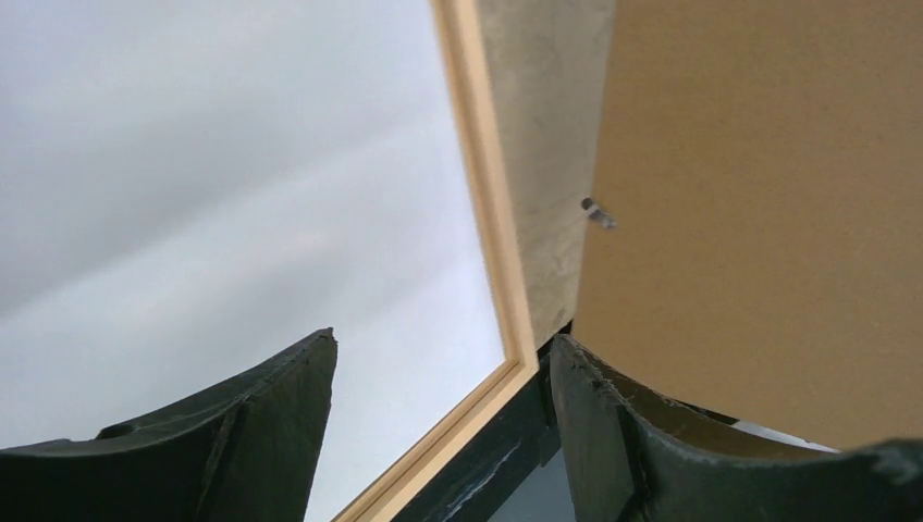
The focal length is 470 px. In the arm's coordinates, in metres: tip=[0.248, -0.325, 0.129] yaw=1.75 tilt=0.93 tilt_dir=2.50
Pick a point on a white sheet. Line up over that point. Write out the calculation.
White sheet: pixel (218, 216)
Spot straight below the gripper: (284, 270)
Error right in the image ~ -0.027 m
Error up in the image ~ 0.028 m
Image right, in the arm's axes = (cos(yaw), sin(yaw)) = (cos(1.75), sin(1.75)) = (-0.178, 0.984)
Image up, in the arm's axes = (-sin(yaw), cos(yaw)) = (-0.984, -0.178)
Move = error right * image right + error up * image up = -0.027 * (-0.178, 0.984) + 0.028 * (-0.984, -0.178) = (-0.023, -0.032) m
Goal = tip + move = (0.248, -0.325) + (-0.023, -0.032) = (0.225, -0.357) m
Distance to move = sqrt((-0.023)**2 + (-0.032)**2) = 0.039 m
Already lined up (within 0.02 m)? 0.039 >= 0.02, so no
